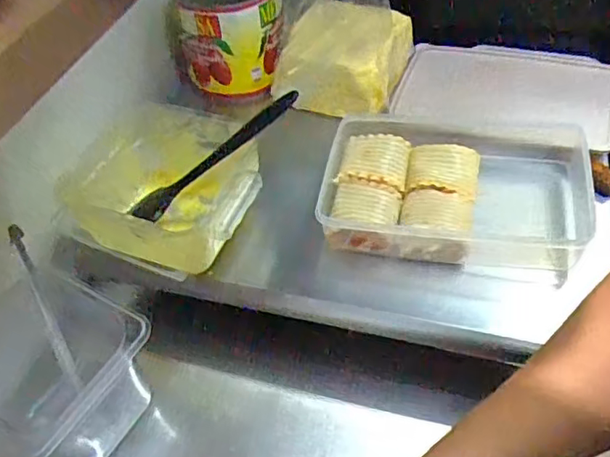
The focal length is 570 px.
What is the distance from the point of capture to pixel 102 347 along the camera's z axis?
24.45 inches

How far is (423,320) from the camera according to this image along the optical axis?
0.590 meters

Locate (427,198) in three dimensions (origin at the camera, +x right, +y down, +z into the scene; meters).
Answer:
(0.141, -0.035, 0.653)

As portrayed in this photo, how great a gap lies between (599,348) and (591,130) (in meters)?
0.564

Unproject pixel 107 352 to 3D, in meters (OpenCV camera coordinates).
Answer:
(-0.218, 0.136, 0.622)

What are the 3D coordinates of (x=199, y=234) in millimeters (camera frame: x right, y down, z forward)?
(-107, 6, 574)

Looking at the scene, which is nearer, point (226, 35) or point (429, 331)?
point (429, 331)

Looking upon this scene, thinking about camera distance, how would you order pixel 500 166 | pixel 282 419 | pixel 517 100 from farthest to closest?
pixel 517 100 → pixel 500 166 → pixel 282 419

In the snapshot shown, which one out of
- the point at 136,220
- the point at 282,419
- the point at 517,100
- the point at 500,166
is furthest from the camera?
the point at 517,100

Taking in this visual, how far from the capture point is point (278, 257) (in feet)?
2.175

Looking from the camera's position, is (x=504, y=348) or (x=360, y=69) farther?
(x=360, y=69)

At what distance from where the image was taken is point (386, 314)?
1.954ft

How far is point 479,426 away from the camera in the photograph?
1.307 ft

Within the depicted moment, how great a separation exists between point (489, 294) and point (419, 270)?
7.8 centimetres

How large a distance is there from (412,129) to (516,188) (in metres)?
0.145

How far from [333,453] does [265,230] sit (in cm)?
26.7

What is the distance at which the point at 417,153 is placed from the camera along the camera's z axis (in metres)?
0.688

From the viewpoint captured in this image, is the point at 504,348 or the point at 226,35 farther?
the point at 226,35

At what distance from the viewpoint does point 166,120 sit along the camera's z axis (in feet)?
2.155

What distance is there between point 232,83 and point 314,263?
308 millimetres

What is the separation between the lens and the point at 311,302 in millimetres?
615

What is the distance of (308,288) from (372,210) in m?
0.117

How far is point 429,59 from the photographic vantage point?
817 mm
